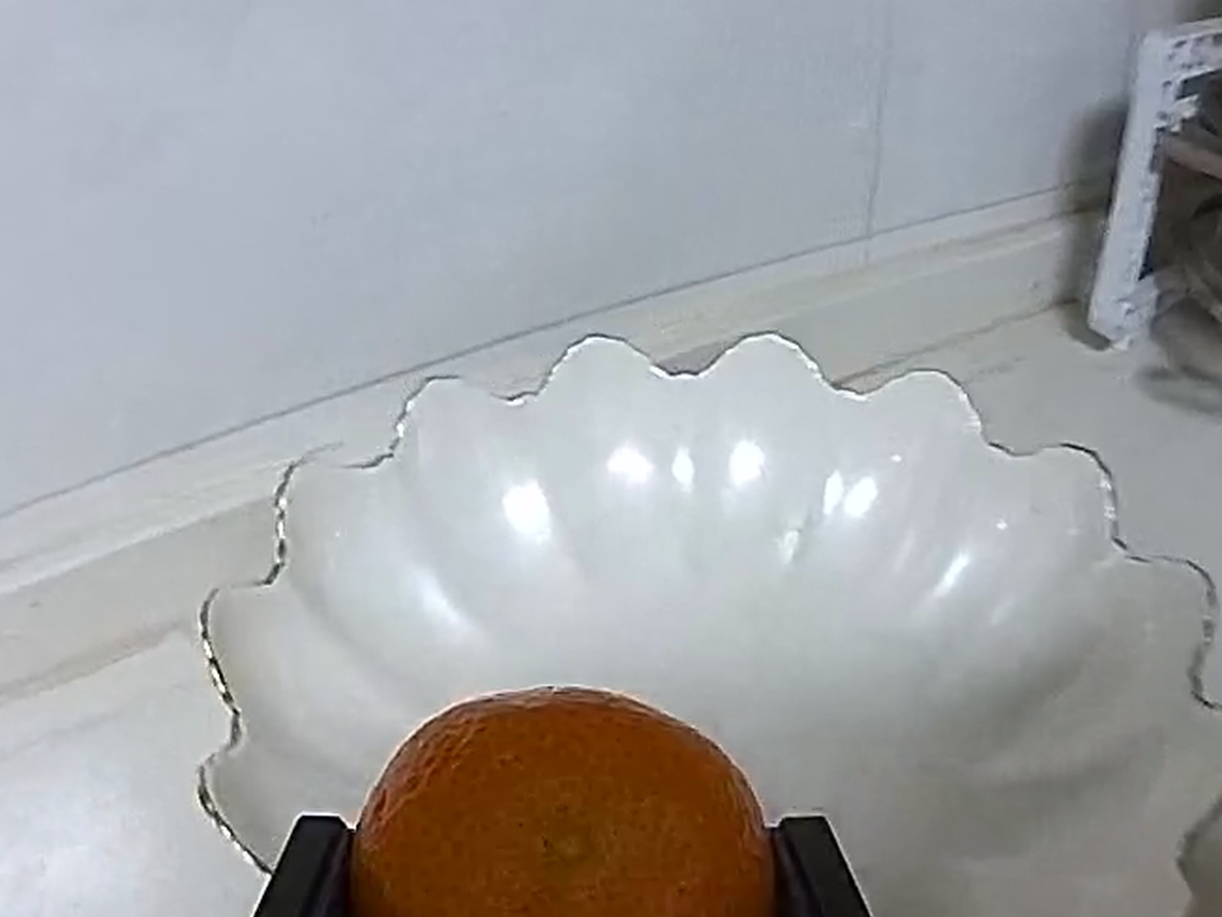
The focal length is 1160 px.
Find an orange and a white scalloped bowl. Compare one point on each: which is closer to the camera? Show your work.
Orange: at (566, 904), depth ~ 9.7 cm
White scalloped bowl: at (921, 634), depth ~ 37.0 cm
Depths: 9.7 < 37.0
Closer: orange
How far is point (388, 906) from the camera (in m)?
0.102
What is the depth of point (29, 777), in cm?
35.3
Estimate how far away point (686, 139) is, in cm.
41.9
